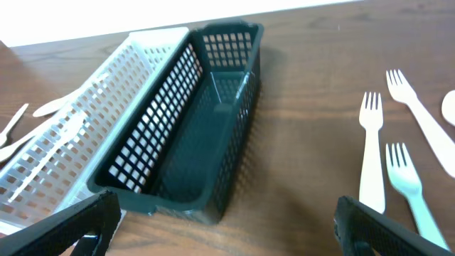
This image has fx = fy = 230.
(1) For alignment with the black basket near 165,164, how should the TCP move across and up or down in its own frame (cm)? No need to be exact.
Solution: 8 centimeters left / 11 centimeters down
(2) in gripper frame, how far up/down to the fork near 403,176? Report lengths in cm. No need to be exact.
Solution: 7 centimeters down
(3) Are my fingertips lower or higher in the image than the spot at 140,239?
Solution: Higher
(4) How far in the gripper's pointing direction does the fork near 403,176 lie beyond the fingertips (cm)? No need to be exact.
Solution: About 12 centimeters
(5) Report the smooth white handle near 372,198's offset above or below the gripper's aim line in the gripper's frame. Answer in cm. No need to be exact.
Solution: 9 centimeters down
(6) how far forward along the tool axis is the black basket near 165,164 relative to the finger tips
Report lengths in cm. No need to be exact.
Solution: About 20 centimeters
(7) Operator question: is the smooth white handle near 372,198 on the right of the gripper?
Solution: Yes
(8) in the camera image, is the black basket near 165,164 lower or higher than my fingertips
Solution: Higher
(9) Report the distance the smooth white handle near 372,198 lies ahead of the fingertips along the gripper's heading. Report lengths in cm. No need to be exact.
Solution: About 11 centimeters
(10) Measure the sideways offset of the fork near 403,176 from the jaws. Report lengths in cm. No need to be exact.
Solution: 18 centimeters right
